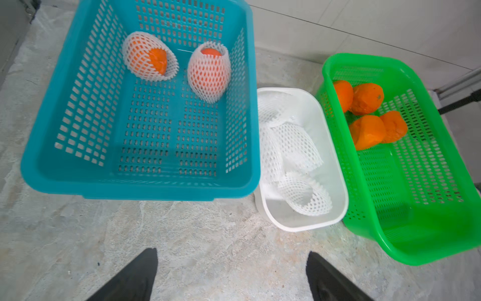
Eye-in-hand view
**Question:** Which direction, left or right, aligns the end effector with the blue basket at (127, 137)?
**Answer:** The answer is left.

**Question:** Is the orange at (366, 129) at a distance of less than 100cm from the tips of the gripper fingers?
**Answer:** yes

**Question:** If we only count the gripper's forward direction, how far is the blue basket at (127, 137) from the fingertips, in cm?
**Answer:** 21.7cm more.

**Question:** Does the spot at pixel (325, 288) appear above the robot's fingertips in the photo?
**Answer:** No.

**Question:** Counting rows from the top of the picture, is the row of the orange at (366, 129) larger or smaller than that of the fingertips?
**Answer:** The row number is smaller for the orange at (366, 129).

